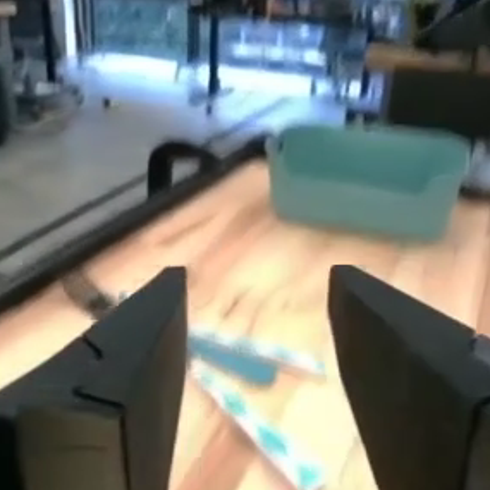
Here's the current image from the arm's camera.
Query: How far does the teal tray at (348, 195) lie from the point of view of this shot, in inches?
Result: Around 22.2 in
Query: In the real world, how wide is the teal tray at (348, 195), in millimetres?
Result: Around 184 mm
